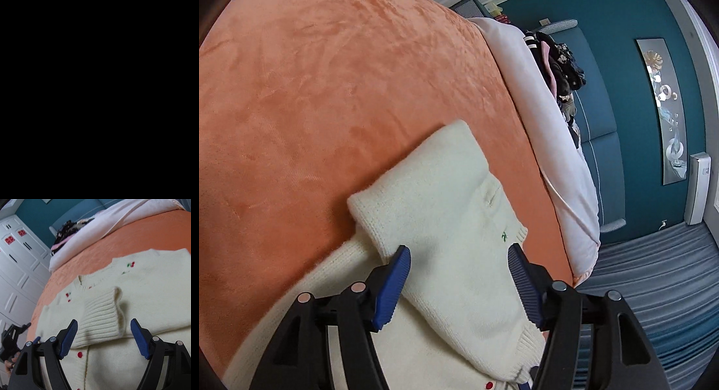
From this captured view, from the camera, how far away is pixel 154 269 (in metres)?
0.152

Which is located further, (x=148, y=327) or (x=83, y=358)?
(x=83, y=358)

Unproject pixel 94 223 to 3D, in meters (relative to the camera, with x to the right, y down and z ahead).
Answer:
(-0.022, -0.551, 0.554)

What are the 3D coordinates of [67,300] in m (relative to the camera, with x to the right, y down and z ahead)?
(-0.094, 0.021, 0.294)

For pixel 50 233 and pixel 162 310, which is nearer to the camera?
pixel 162 310

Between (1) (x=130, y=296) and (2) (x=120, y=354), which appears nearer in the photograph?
(2) (x=120, y=354)

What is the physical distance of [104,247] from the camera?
42.8 cm

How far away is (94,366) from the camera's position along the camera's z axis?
11.5 cm

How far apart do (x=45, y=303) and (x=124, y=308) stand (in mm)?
481

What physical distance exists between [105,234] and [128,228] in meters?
0.187

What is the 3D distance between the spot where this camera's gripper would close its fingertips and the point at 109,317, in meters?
0.012

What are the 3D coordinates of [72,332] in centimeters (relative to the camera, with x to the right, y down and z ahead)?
(-2.7, 4.3, 9.7)

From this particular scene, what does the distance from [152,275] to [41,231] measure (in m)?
2.174

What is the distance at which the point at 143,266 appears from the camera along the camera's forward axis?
0.576 feet

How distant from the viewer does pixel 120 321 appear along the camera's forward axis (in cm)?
11.9

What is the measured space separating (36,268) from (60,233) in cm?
83.8

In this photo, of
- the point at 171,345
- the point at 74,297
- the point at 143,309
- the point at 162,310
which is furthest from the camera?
the point at 74,297

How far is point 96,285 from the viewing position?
23.8cm

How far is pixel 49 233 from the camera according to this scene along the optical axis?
4.583ft

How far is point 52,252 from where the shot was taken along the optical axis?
30.85 inches

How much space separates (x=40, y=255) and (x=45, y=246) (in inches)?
13.84

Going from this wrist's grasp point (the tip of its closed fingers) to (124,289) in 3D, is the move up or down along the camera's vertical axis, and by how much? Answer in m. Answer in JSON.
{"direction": "up", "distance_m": 0.052}

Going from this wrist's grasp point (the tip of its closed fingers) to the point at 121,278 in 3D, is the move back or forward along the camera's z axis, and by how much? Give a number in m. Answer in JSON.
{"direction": "forward", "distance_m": 0.073}

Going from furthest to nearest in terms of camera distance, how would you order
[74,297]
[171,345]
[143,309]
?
[74,297] → [143,309] → [171,345]

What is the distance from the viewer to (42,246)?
1.551m

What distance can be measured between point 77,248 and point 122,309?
0.667m

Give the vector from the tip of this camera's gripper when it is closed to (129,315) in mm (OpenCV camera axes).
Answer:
(41, -8, 7)
